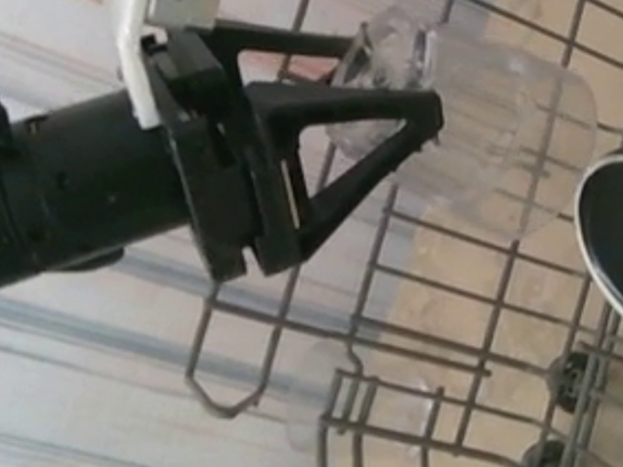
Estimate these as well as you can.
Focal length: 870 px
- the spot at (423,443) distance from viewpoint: 48.6 cm
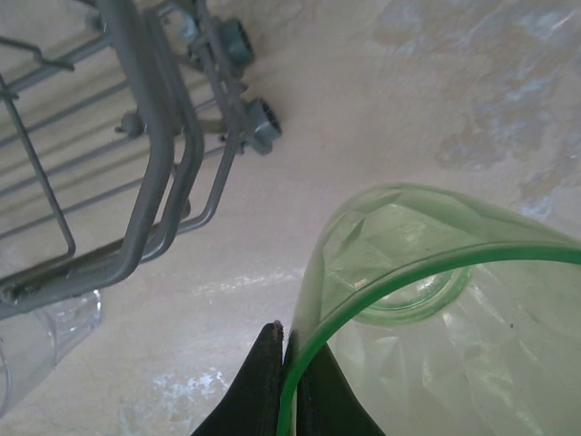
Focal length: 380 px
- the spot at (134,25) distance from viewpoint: 9.0 cm
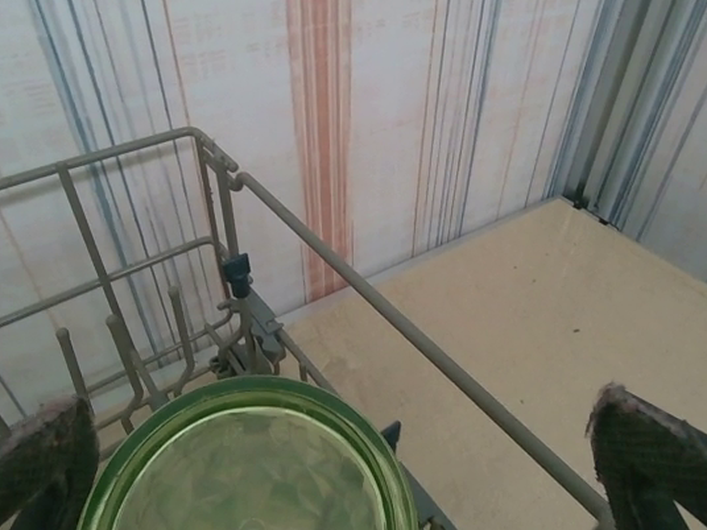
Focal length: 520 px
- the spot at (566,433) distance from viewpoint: 31.0 cm
